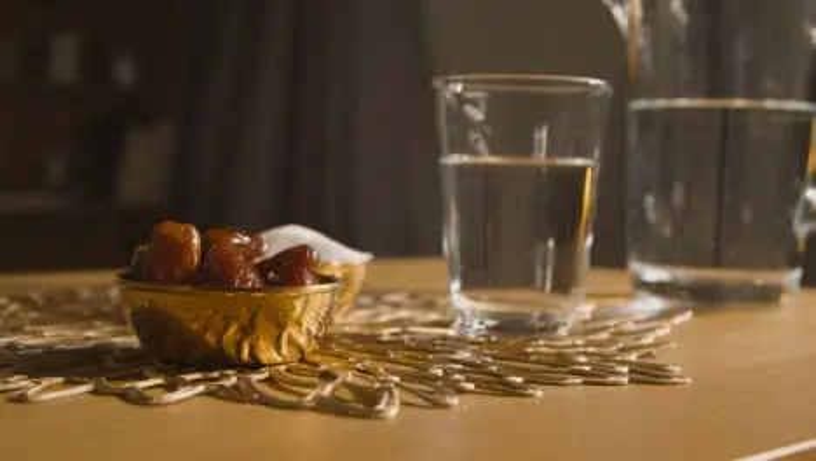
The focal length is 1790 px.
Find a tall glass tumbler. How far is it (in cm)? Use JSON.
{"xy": [518, 196], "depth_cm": 87.4}
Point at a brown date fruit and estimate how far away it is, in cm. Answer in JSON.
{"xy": [231, 268], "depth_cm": 75.3}
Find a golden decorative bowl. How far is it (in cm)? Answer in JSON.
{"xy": [229, 322], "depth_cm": 74.4}
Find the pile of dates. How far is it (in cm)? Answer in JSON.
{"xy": [220, 259], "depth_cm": 75.2}
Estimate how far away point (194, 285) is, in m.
0.75
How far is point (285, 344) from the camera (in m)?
0.76
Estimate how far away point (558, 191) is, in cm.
88.0
